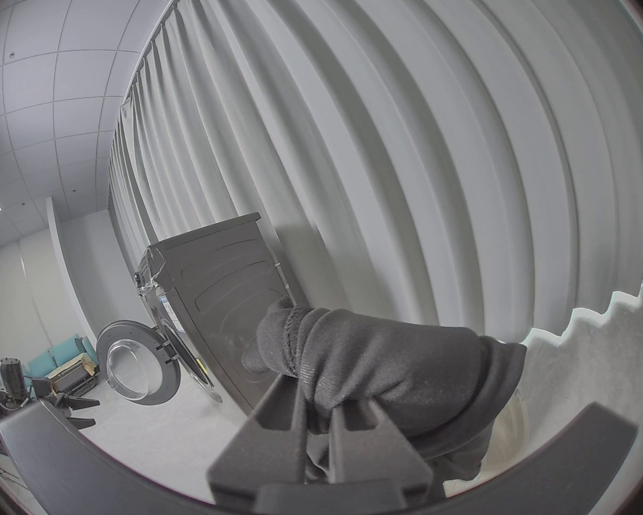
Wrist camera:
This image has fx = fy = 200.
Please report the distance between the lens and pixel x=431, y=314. 72.5 centimeters
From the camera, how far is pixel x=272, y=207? 84.0 centimeters
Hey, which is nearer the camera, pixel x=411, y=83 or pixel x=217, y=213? pixel x=411, y=83
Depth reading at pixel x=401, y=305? 75.2 centimeters
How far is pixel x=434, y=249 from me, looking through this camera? 62.5 centimeters
